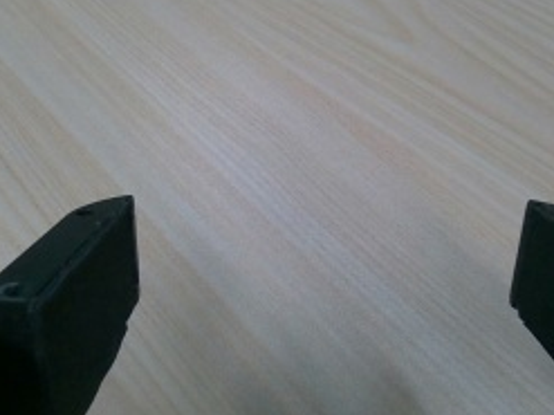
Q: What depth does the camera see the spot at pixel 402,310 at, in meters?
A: 0.142 m.
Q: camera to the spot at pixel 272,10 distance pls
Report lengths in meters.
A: The camera is 0.208 m from the spot at pixel 272,10.
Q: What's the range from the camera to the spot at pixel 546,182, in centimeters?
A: Close to 16.8 cm.
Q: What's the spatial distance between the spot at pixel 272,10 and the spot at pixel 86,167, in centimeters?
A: Somewhere around 10.6 cm.
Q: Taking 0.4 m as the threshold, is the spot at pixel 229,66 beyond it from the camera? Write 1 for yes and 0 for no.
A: 0
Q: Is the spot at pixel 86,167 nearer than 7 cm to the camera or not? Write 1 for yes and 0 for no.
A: 0
